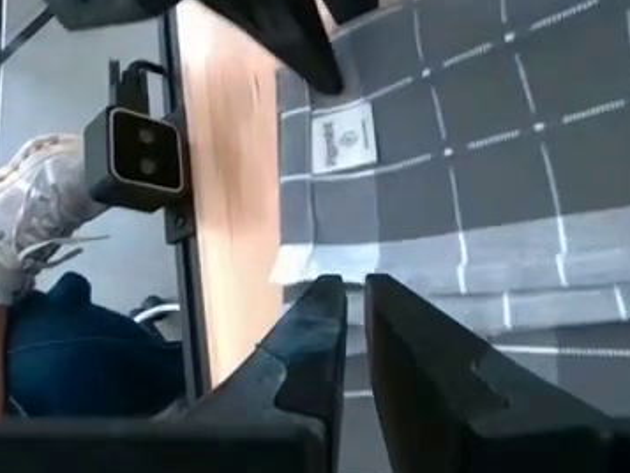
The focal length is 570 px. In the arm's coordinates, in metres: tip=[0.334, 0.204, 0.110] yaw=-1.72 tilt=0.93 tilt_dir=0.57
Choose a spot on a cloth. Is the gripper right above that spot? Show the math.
Cloth: at (611, 89)
Spot straight below the gripper: (549, 328)
Error right in the image ~ 0.029 m
Error up in the image ~ 0.075 m
Image right, in the arm's axes = (cos(yaw), sin(yaw)) = (cos(-1.72), sin(-1.72)) = (-0.149, -0.989)
Image up, in the arm's axes = (-sin(yaw), cos(yaw)) = (0.989, -0.149)
Move = error right * image right + error up * image up = 0.029 * (-0.149, -0.989) + 0.075 * (0.989, -0.149) = (0.070, -0.040) m
Target = tip + move = (0.334, 0.204) + (0.070, -0.040) = (0.404, 0.164) m
Length of the move = sqrt(0.070**2 + (-0.040)**2) = 0.081 m
Lined up (within 0.02 m)? 0.081 >= 0.02, so no
